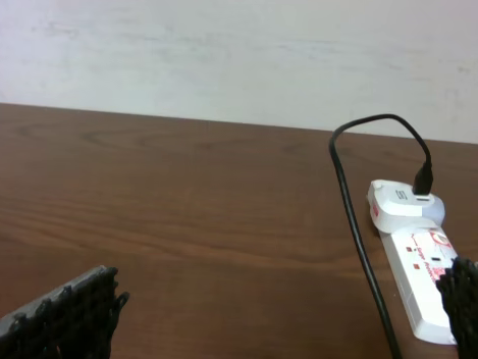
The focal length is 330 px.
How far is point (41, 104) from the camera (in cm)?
62.1
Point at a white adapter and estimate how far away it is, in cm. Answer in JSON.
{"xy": [408, 215], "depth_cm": 33.0}
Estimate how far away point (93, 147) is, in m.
0.504
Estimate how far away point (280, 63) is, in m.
0.569
